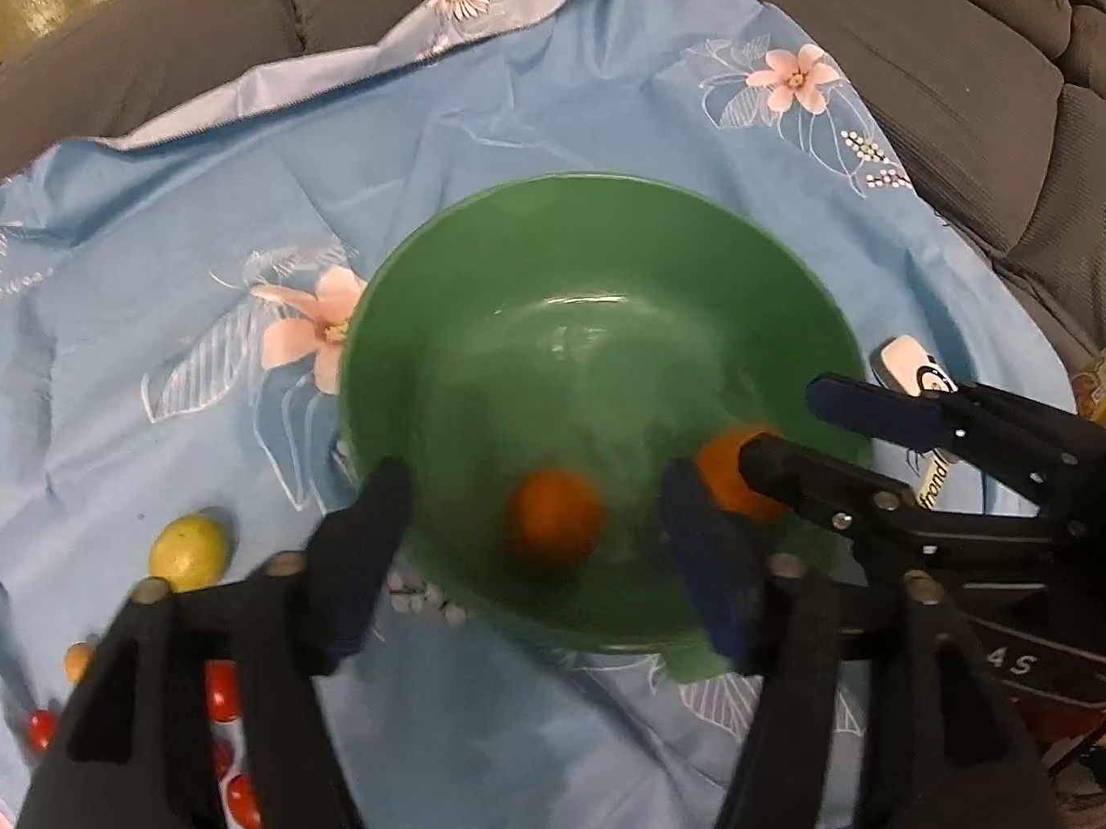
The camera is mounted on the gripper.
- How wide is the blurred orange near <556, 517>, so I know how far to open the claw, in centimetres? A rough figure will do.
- Approximately 4 cm.
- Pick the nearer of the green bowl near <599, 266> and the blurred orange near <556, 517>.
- The blurred orange.
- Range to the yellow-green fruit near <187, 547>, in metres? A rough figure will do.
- Approximately 0.16 m.
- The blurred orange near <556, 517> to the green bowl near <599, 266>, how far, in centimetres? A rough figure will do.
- Approximately 14 cm.
